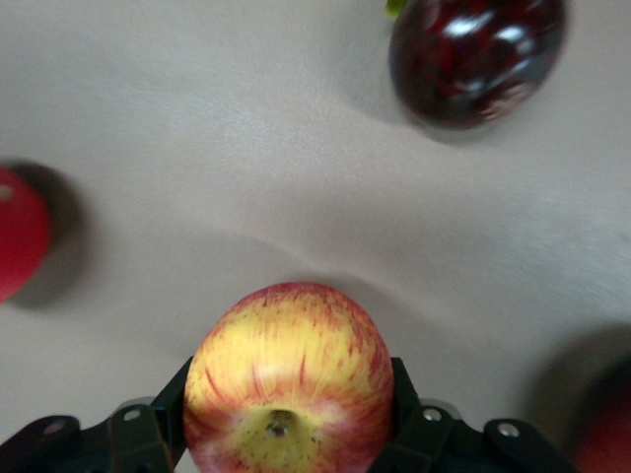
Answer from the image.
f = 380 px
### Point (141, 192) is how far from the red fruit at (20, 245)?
~5 cm

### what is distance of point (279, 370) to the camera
Looks like 11 cm.

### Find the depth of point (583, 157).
I'd estimate 17 cm.

